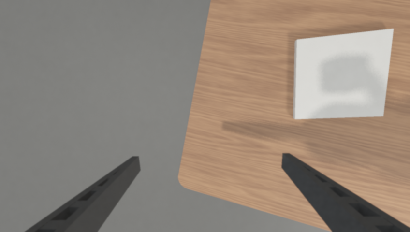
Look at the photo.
What does the arm have to do, in the gripper's frame, to bring its fingertips to the tile seen at [341, 75]? Answer: Right by 0.145 meters; up by 0.058 meters; forward by 0.088 meters
